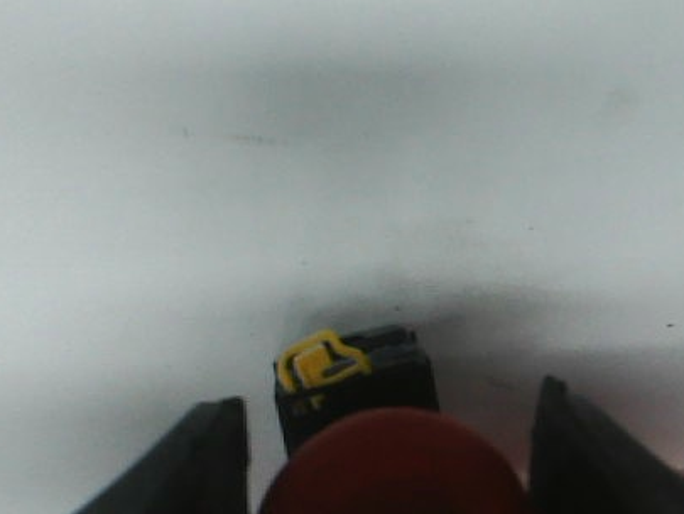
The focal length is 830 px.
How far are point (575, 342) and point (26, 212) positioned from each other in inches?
4.86

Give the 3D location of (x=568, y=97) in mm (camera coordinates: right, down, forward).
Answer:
(51, -36, 185)

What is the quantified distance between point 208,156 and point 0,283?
1.99 inches

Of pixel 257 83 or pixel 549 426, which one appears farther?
pixel 257 83

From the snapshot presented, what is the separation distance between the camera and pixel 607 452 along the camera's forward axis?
0.099 meters

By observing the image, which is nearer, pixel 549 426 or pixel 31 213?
pixel 549 426

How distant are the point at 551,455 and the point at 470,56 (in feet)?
0.328

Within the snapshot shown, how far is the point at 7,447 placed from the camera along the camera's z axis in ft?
0.596

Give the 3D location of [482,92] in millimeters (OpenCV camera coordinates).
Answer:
(31, -37, 184)

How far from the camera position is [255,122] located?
7.11 inches

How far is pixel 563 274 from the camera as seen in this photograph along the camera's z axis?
7.37 inches

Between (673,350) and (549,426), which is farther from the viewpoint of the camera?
(673,350)

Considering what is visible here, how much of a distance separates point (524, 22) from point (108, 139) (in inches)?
3.70

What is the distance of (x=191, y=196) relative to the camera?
181 mm

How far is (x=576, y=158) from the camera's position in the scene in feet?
0.610

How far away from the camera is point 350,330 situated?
0.608 feet

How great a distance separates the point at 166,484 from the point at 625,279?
128 millimetres

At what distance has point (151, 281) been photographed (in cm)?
18.1

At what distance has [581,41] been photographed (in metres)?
0.184

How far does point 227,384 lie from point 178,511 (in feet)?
0.297

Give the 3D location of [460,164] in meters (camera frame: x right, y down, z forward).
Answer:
(0.027, -0.021, 0.184)
